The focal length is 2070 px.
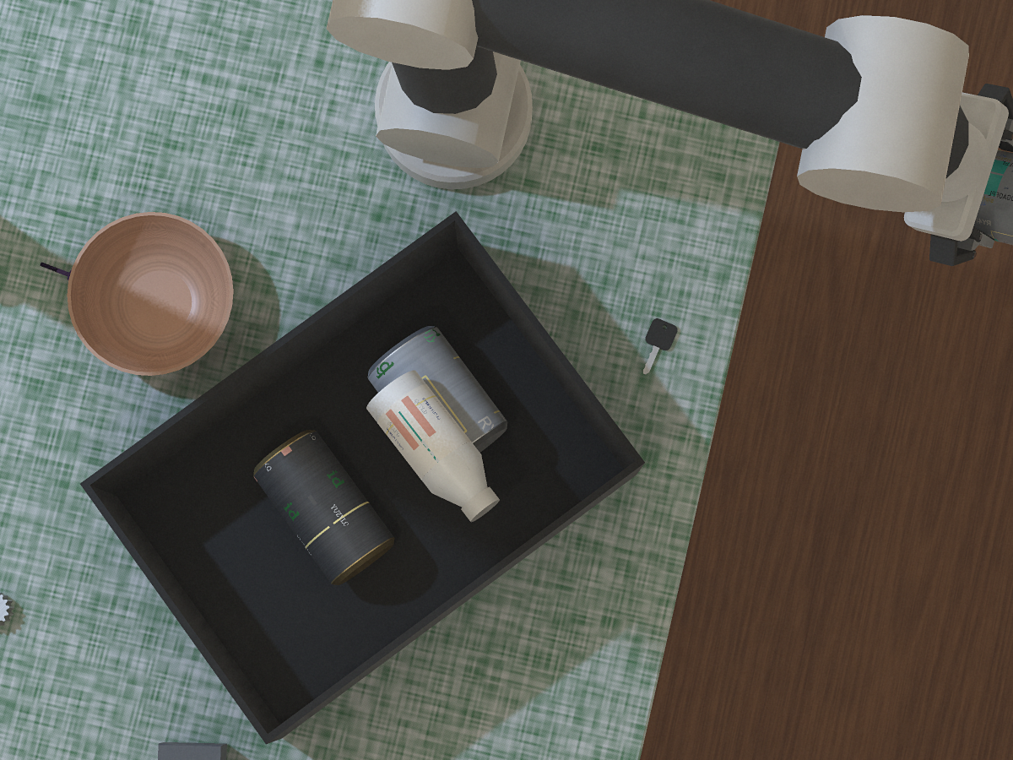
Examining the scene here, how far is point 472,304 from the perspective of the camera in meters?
1.820

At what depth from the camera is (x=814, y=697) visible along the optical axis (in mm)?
2706

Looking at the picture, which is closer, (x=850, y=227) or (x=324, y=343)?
(x=324, y=343)

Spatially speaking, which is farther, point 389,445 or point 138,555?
point 389,445

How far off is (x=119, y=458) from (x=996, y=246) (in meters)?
1.490

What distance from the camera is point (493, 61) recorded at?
1.671 m

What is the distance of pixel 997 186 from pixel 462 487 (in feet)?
1.650

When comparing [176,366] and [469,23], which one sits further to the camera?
[176,366]

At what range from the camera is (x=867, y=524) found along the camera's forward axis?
8.976 ft

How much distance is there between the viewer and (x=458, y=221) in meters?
1.710

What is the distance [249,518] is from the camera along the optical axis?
179.5 cm

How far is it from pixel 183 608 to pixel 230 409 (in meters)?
0.187

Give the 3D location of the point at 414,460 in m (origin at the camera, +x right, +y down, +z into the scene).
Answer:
(-0.075, 0.066, 1.689)

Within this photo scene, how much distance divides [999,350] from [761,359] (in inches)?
12.55

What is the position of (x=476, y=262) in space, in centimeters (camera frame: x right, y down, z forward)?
(-2.6, -10.1, 176.7)

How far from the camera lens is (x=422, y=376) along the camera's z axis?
173.7cm

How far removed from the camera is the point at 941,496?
2741mm
